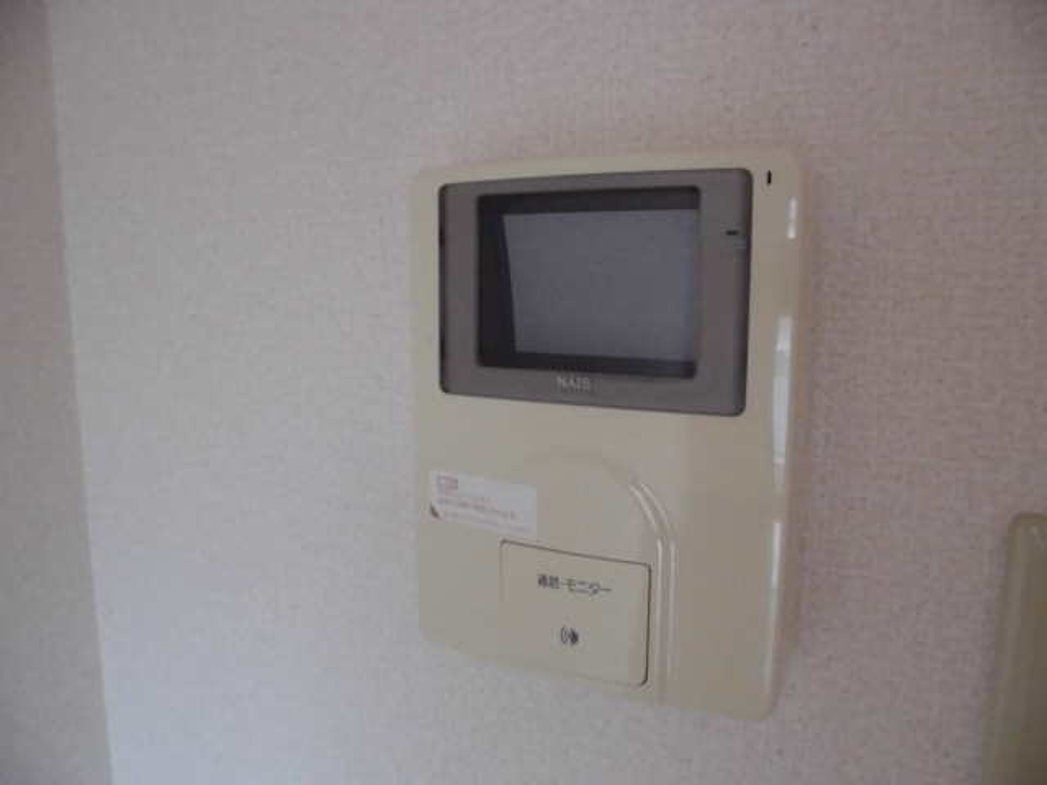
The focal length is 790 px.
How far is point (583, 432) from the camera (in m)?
0.312
